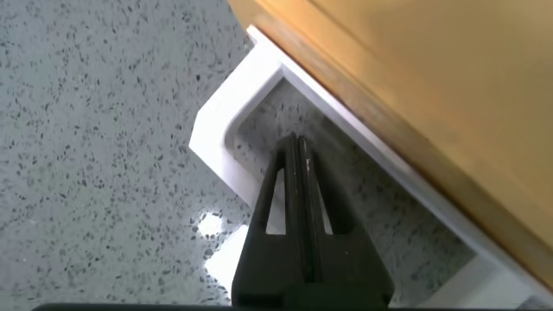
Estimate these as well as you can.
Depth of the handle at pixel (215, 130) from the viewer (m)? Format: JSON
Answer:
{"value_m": 0.122}
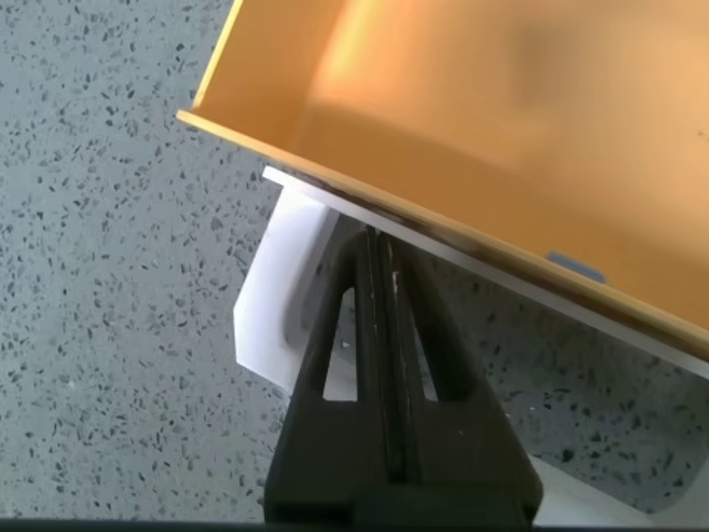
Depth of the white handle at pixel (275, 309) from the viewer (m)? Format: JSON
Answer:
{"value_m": 0.134}
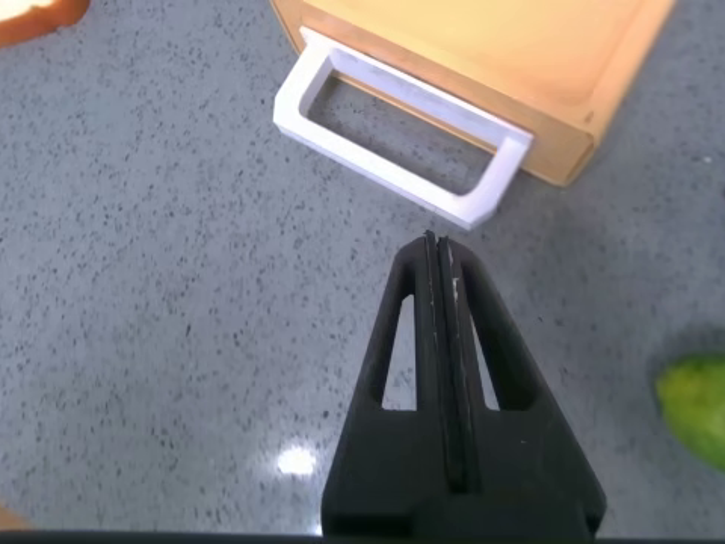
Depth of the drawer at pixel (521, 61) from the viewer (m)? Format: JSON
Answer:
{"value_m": 0.242}
